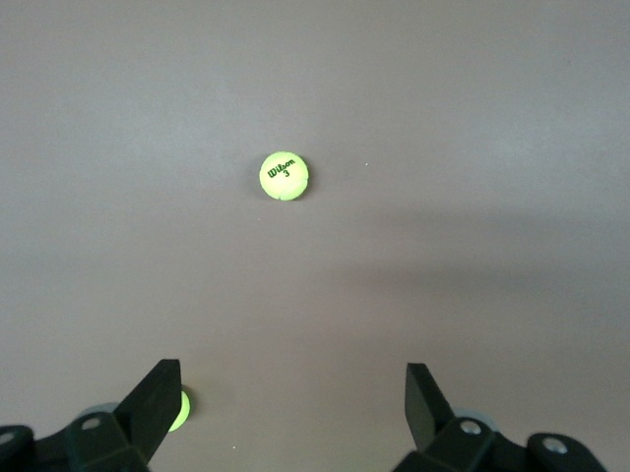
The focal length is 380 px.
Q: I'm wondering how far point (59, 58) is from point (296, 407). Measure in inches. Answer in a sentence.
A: The Euclidean distance from point (296, 407) to point (59, 58) measures 25.8 in.
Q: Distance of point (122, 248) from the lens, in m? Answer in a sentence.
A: The distance between the lens and point (122, 248) is 0.603 m.
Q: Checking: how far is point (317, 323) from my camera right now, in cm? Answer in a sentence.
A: Measured from the camera, point (317, 323) is 62.0 cm away.
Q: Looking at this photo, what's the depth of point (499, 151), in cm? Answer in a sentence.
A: The depth of point (499, 151) is 56.9 cm.
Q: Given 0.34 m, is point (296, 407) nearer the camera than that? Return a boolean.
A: false
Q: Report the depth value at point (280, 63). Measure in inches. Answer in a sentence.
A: In camera coordinates, point (280, 63) has a depth of 21.7 in.
